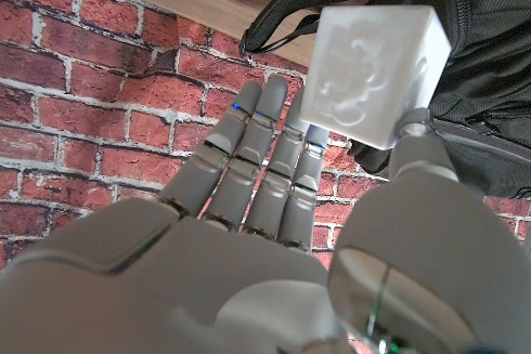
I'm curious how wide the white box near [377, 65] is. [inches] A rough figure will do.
2in or so.
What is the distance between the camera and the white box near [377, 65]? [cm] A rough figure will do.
About 10cm.
